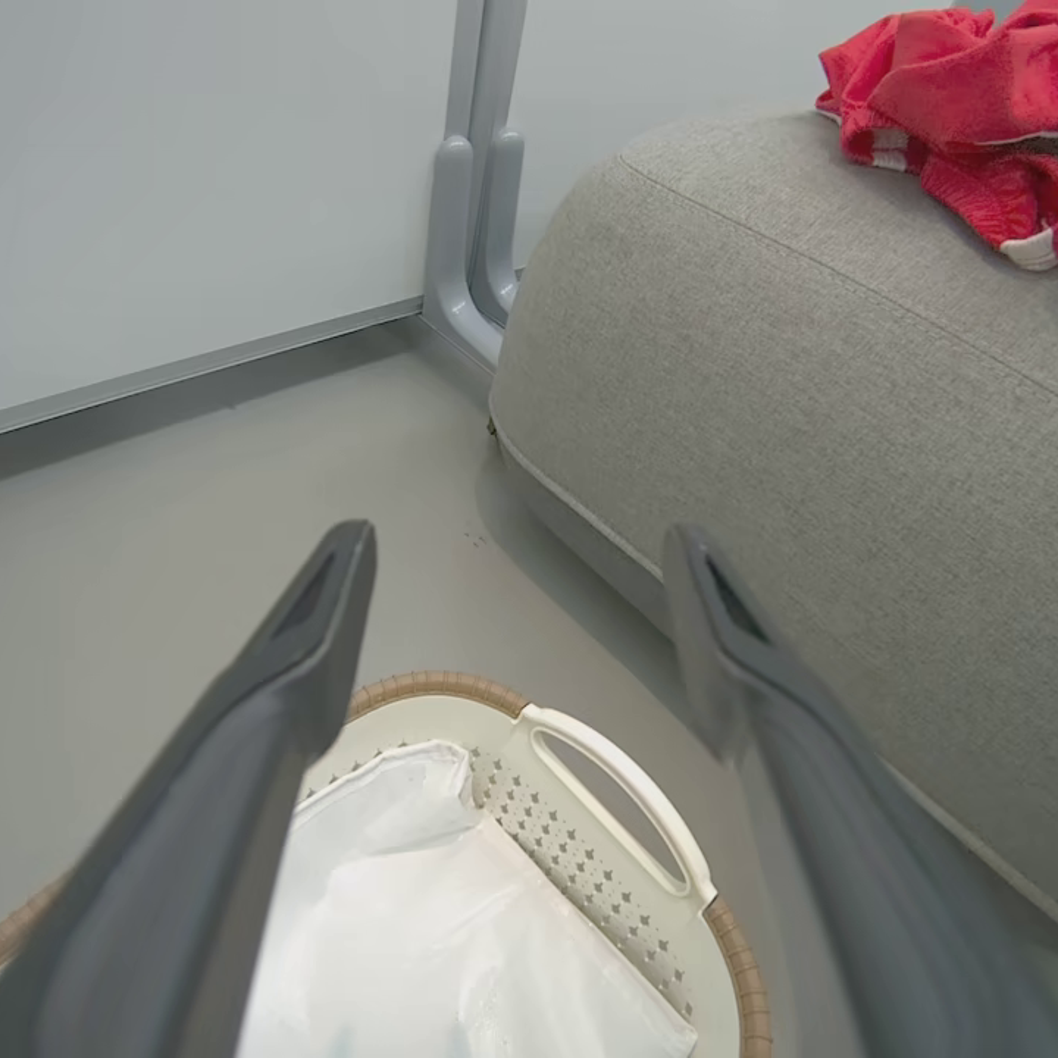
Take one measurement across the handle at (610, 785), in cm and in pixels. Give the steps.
Real size ≈ 11.8 cm
Edge pixels: (533, 704), (715, 895)
Apparent size = √((715 - 533)² + (895 - 704)²) = 264 px
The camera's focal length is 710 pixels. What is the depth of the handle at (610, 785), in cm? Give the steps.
Distance from the camera = focal length · real size / apparent size = 710 · 11.8 / 264 = 31.7 cm
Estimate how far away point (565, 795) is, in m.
0.357
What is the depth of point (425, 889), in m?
0.384
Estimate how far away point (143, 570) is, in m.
0.547
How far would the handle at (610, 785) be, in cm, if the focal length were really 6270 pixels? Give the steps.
Distance from the camera = focal length · real size / apparent size = 6270 · 11.8 / 264 = 280.2 cm
